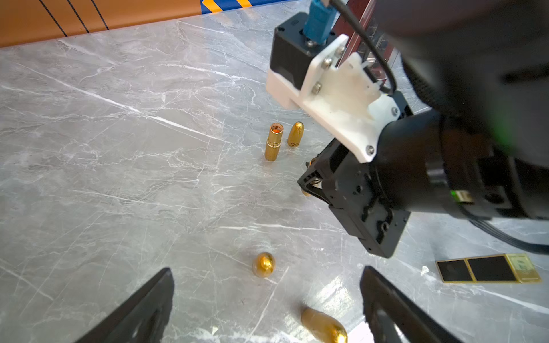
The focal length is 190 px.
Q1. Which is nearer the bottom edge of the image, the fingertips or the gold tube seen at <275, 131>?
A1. the fingertips

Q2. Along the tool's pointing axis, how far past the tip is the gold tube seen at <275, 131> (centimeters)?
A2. 16.4cm

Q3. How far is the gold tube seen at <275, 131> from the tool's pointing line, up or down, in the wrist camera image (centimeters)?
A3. 1.9cm up

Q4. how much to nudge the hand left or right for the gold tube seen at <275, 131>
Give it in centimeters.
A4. 0.8cm to the right

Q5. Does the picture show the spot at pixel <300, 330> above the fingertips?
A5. no

